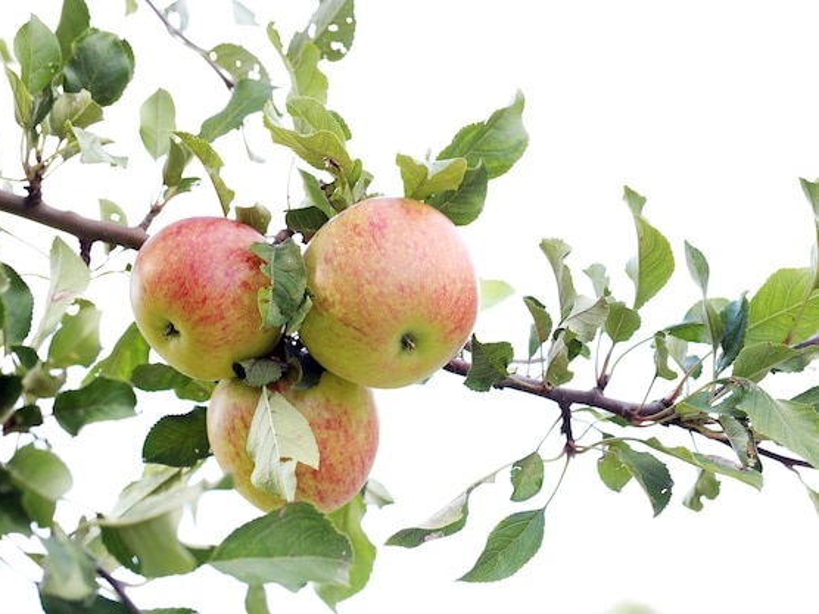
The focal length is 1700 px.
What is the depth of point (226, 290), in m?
0.734
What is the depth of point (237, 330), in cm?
73.1
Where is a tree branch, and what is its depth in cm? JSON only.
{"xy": [614, 408], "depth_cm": 78.2}
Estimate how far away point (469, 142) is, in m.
0.766
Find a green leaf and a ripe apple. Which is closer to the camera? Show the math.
Green leaf: at (286, 549), depth ≈ 63.2 cm
Ripe apple: at (389, 293), depth ≈ 72.3 cm
Depths: 63.2 < 72.3
Closer to the camera: green leaf
